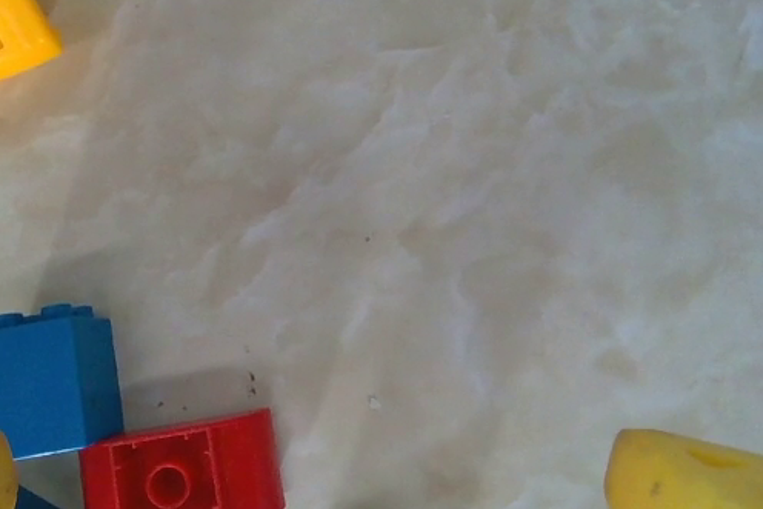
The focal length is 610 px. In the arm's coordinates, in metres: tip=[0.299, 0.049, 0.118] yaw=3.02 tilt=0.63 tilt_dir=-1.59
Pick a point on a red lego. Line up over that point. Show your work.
Red lego: at (203, 479)
Where the gripper would land: (334, 397)
Gap right in the image ≈ -0.039 m
Gap up in the image ≈ -0.022 m
Image right, in the arm's axes = (cos(yaw), sin(yaw)) = (cos(3.02), sin(3.02)) = (-0.993, 0.121)
Image up, in the arm's axes = (-sin(yaw), cos(yaw)) = (-0.121, -0.993)
Move = gap right * image right + gap up * image up = -0.039 * (-0.993, 0.121) + (-0.022) * (-0.121, -0.993) = (0.041, 0.017) m
Target = tip + move = (0.299, 0.049) + (0.041, 0.017) = (0.340, 0.066) m
Distance to move = sqrt(0.041^2 + 0.017^2) = 0.044 m
Lined up to begin with (within 0.02 m)? 0.044 >= 0.02, so no
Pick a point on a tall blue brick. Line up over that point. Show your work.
Tall blue brick: at (46, 380)
Where the gripper would land: (334, 397)
Gap right in the image ≈ -0.084 m
Gap up in the image ≈ 0.008 m
Image right, in the arm's axes = (cos(yaw), sin(yaw)) = (cos(3.02), sin(3.02)) = (-0.993, 0.121)
Image up, in the arm's axes = (-sin(yaw), cos(yaw)) = (-0.121, -0.993)
Move = gap right * image right + gap up * image up = -0.084 * (-0.993, 0.121) + 0.008 * (-0.121, -0.993) = (0.082, -0.018) m
Target = tip + move = (0.299, 0.049) + (0.082, -0.018) = (0.381, 0.031) m
Distance to move = sqrt(0.082^2 + (-0.018)^2) = 0.084 m
Lined up to begin with (within 0.02 m)? 0.084 >= 0.02, so no
